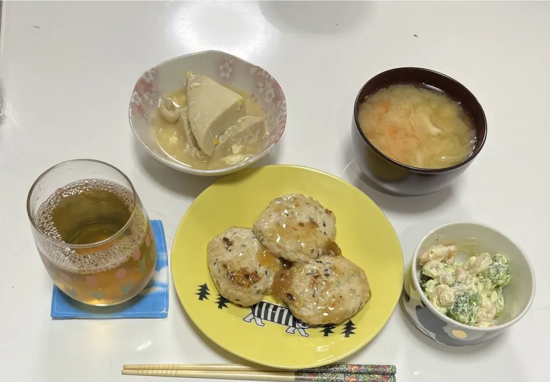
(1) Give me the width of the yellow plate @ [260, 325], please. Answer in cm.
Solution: Somewhere near 19.3 centimeters.
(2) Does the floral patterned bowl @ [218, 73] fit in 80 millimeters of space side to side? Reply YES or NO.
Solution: NO
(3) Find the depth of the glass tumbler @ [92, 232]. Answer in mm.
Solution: Somewhere near 513 millimeters.
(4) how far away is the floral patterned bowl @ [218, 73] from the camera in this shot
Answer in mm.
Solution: The floral patterned bowl @ [218, 73] sits about 638 millimeters away.
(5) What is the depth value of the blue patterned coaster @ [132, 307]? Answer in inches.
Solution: Roughly 21.1 inches from the viewpoint.
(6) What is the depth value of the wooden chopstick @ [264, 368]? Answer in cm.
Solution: Roughly 51.2 centimeters.
